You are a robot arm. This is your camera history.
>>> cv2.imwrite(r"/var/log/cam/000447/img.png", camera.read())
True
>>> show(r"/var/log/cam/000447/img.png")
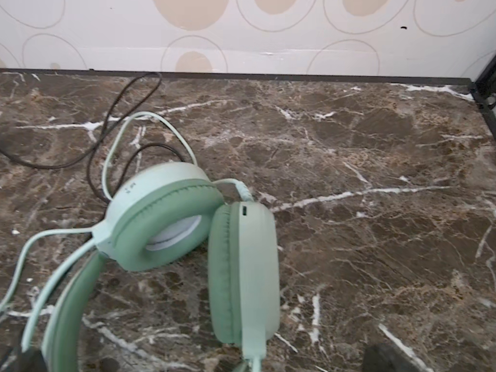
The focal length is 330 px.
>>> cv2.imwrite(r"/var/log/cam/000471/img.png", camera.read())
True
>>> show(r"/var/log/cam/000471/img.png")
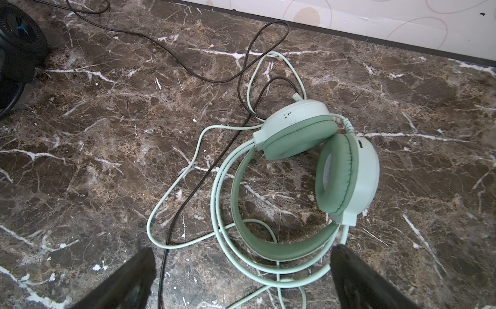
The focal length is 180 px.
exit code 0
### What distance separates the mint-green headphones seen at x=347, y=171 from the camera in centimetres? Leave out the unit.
20.1

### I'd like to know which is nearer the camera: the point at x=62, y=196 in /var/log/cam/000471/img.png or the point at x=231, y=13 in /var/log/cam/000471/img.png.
point at x=62, y=196 in /var/log/cam/000471/img.png

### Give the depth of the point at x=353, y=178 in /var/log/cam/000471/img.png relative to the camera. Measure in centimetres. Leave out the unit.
19.8

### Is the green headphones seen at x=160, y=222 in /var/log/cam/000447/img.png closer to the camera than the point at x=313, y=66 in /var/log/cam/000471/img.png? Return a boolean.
true

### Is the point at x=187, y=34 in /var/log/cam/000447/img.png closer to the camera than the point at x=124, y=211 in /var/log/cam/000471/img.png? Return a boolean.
false

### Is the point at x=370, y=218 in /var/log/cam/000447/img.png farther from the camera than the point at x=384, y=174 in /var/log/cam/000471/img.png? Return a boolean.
true

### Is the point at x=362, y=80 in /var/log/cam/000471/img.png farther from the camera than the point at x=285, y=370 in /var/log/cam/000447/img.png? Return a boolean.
true

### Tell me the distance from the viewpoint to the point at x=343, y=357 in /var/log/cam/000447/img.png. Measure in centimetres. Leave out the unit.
28.4

